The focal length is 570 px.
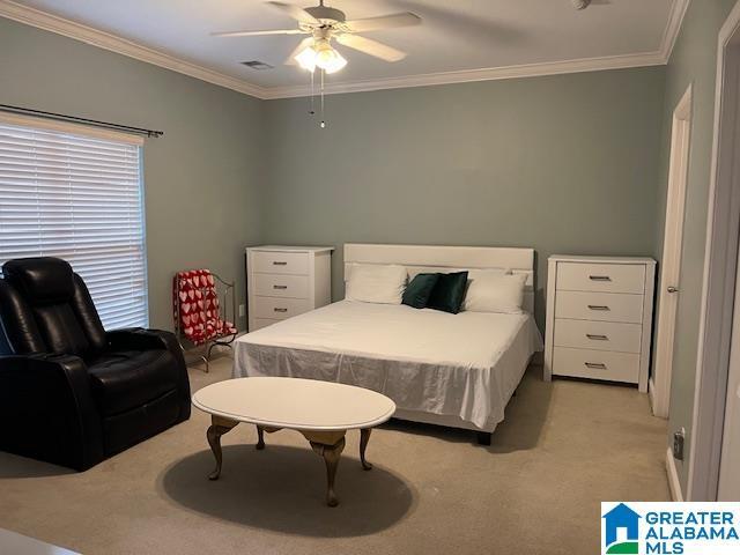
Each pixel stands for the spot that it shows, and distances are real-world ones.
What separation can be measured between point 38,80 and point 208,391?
231cm

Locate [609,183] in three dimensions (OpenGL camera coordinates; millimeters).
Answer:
(1940, 762, -4578)

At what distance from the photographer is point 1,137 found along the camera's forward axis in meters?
3.36

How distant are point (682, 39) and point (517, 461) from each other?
2618 millimetres

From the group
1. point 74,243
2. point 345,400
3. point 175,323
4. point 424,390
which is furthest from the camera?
point 175,323

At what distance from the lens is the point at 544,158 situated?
15.6 feet

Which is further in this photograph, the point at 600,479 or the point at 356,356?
the point at 356,356

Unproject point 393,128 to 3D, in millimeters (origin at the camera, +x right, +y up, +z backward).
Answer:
(218, 1369, -5215)

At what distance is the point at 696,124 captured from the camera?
257 centimetres

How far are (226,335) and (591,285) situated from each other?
9.74ft

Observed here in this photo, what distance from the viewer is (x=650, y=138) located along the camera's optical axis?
443 centimetres

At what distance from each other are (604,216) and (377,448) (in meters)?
2.78

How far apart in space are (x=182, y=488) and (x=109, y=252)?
6.81 feet

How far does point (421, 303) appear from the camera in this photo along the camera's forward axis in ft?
15.3

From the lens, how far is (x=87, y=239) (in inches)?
154

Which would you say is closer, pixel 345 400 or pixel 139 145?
pixel 345 400

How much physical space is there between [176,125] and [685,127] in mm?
3735

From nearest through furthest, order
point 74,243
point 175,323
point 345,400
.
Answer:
point 345,400
point 74,243
point 175,323

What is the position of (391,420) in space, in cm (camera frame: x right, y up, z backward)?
(13, -90, -357)

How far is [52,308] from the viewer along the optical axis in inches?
132

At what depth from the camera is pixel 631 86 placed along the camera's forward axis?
444cm

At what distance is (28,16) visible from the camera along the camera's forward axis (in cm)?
341

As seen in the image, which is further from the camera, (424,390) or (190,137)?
(190,137)
